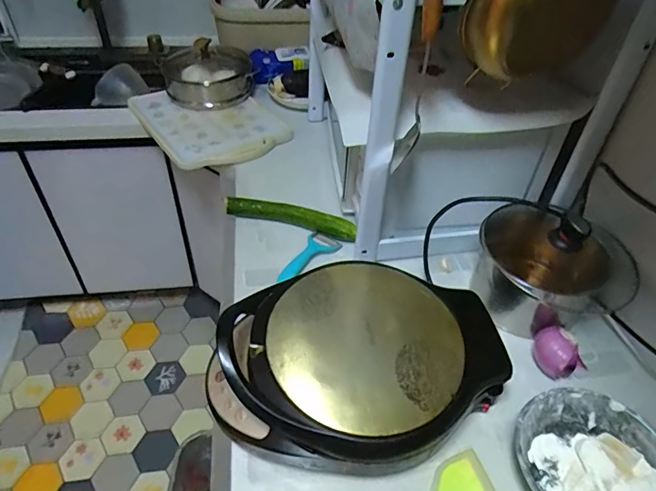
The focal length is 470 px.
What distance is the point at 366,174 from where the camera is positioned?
0.69m

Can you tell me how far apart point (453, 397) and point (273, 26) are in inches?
46.63

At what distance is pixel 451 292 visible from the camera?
2.184 feet

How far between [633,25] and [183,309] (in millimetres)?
1481

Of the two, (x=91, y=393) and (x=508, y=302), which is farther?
(x=91, y=393)

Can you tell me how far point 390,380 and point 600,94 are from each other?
50.5 centimetres

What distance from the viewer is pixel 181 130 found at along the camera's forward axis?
1134 millimetres

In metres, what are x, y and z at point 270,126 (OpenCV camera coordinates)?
(-0.141, -0.292, 1.145)

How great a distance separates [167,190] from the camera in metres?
1.75

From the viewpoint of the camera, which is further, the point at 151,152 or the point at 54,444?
the point at 151,152

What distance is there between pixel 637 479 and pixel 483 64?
21.22 inches

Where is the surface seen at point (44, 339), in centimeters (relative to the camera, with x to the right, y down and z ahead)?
(-93.3, 31.0, 153.6)

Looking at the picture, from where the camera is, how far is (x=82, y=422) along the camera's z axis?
4.458 ft

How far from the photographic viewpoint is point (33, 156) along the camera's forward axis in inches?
56.09

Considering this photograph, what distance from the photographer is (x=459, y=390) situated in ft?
1.81

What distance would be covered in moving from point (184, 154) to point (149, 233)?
985 mm

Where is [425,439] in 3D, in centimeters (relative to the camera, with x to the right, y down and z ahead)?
(10.8, 21.5, 51.9)

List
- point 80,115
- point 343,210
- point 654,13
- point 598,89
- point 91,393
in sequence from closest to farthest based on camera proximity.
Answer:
point 654,13, point 598,89, point 343,210, point 80,115, point 91,393

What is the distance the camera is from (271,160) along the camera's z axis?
1.07 meters

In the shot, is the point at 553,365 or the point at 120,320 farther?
the point at 120,320

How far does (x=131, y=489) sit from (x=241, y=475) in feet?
2.92

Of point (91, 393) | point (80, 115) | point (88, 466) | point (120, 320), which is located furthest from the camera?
point (120, 320)

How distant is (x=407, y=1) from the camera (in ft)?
1.75
